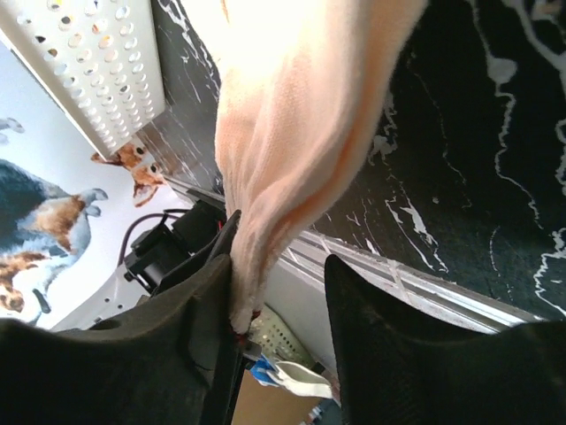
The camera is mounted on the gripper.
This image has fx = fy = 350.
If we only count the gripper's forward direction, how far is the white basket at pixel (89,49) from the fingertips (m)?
Something like 0.128 m.
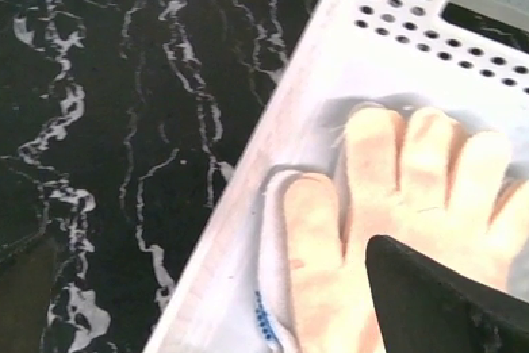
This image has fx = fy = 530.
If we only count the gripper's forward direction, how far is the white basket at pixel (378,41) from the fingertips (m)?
Something like 0.231 m.
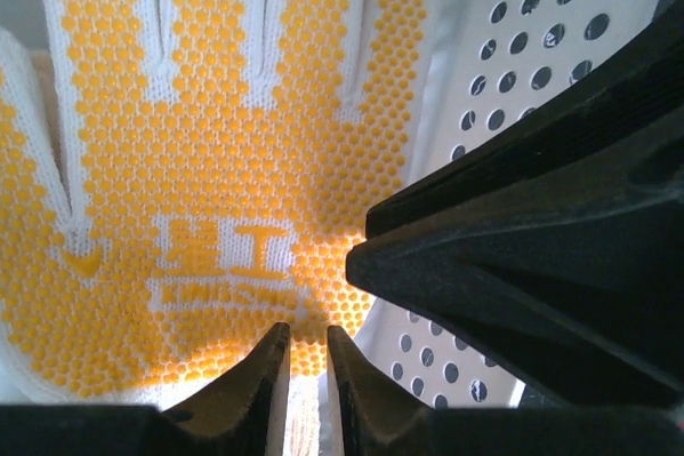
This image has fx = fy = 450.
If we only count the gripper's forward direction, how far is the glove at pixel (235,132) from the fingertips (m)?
Something like 0.038 m.
